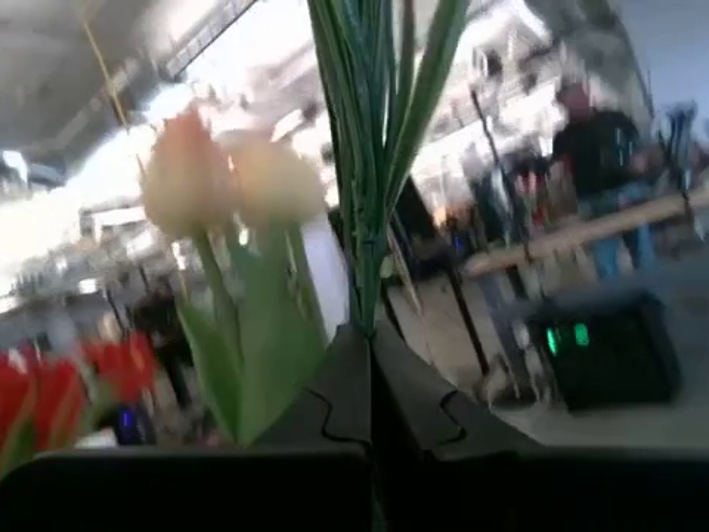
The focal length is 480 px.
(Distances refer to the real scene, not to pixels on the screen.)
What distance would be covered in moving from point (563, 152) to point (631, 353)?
4.080 feet

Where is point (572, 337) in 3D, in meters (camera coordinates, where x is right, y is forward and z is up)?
(0.996, 2.252, -0.329)

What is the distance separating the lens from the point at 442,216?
9.981ft

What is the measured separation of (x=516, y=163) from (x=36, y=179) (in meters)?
3.603

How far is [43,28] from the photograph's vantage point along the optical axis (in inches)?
105.14

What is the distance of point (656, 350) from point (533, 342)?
0.562m

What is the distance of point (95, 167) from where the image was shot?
3.801 meters

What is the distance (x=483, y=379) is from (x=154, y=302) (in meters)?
2.879

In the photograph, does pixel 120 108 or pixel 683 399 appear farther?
pixel 120 108

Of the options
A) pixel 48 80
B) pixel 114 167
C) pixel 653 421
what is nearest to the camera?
pixel 653 421

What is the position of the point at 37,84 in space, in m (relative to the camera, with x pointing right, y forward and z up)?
(-2.148, 3.070, 1.227)

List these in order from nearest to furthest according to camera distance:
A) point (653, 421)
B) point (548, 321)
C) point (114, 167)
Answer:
point (653, 421)
point (548, 321)
point (114, 167)

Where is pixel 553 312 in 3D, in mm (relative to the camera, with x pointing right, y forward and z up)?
(952, 2361, -225)

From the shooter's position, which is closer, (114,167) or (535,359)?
(535,359)

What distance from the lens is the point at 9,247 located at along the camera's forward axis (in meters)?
3.863

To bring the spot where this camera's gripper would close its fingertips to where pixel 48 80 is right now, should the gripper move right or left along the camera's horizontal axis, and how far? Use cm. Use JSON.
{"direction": "left", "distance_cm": 207.8}

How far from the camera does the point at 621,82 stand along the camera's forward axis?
2999 millimetres

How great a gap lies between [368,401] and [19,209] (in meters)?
4.722

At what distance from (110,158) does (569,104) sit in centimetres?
337.2

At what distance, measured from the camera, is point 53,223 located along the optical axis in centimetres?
397.3

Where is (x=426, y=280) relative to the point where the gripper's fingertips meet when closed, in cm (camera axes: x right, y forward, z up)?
(45.4, 302.3, -7.2)

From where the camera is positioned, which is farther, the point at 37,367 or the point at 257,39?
the point at 257,39

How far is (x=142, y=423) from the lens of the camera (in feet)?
14.651

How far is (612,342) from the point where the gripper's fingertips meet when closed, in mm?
2358

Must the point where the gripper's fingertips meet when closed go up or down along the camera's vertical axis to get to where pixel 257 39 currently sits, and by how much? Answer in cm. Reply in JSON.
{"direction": "up", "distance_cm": 147.3}

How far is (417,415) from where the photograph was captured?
0.068 meters

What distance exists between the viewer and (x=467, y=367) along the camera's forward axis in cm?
306.3
